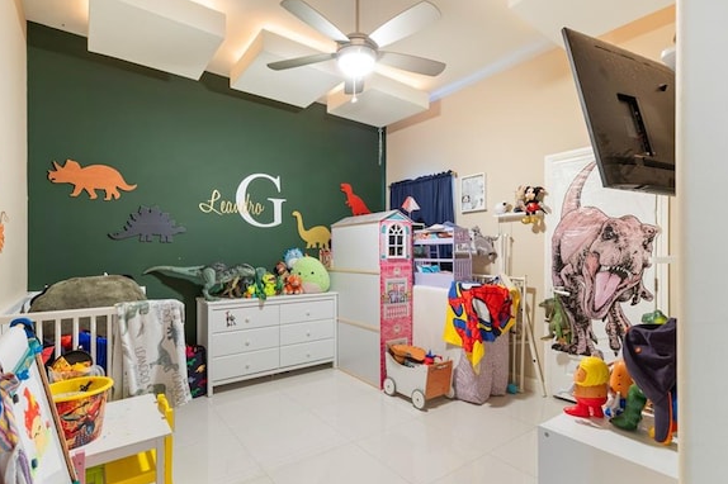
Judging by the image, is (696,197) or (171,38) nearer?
(696,197)

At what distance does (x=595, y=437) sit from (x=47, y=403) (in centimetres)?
153

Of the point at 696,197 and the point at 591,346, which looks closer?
the point at 696,197

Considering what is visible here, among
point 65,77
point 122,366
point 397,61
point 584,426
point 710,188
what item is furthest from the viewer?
point 65,77

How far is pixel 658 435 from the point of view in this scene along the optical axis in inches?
39.4

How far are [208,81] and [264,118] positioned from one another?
2.01 ft

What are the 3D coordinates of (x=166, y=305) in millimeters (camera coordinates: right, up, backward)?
(-1196, -389, -2194)

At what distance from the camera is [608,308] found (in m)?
2.82

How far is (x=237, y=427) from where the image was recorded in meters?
2.52

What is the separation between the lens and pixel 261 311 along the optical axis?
332 cm

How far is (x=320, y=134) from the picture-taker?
4284 millimetres

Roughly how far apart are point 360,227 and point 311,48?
156 cm

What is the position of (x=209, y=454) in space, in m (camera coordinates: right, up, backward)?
(-0.93, -1.28, -2.18)

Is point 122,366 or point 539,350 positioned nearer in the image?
point 122,366

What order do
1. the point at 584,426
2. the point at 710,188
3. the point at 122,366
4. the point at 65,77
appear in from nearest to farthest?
the point at 710,188 < the point at 584,426 < the point at 122,366 < the point at 65,77

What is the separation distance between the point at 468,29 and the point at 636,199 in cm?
174

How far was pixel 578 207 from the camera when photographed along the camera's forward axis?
2.96 metres

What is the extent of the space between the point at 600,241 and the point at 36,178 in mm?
4311

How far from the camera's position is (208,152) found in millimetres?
3550

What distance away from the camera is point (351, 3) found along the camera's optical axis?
8.44 ft

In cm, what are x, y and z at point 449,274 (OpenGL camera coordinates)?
(74, -28, -324)

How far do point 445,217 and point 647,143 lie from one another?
2.99 metres

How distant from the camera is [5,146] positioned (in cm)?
197
